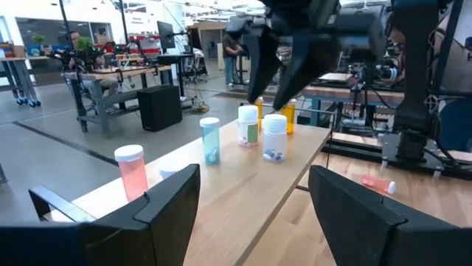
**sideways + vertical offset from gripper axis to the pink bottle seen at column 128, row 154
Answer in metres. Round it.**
left by 0.12 m; down by 0.04 m

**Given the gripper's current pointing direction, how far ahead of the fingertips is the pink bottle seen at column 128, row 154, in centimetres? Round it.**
11 cm

